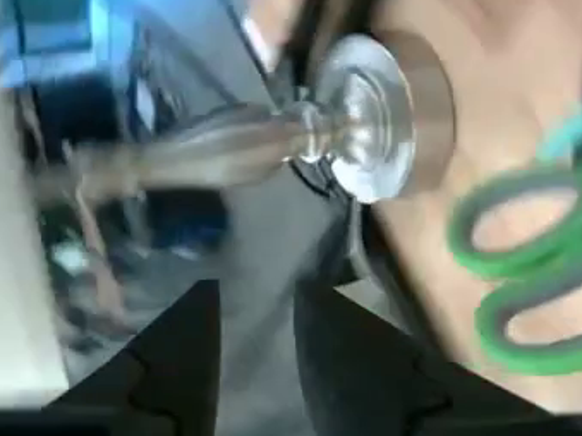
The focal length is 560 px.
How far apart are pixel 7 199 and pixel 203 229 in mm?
3428

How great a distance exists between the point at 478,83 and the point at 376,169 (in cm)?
9.1

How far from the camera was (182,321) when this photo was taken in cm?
8.3

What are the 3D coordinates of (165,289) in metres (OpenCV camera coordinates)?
(-0.823, 0.466, 3.560)

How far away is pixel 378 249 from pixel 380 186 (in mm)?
85

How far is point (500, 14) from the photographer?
341 millimetres

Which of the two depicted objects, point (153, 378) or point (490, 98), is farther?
point (490, 98)

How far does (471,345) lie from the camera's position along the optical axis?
1.438 ft

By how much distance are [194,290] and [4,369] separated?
0.200 metres

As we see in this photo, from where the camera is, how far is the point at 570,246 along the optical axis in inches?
7.23

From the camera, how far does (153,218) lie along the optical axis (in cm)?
354.1

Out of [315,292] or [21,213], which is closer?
[315,292]

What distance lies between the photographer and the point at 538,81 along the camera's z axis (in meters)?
0.329

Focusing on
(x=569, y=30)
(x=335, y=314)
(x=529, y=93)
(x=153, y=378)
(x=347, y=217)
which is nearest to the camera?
(x=153, y=378)

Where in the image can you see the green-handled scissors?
[575, 248]

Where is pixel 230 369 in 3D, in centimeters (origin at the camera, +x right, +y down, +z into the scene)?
(-38.9, 96.1, 350.9)

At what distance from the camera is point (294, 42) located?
51.8 centimetres

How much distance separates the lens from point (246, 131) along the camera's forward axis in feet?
1.239
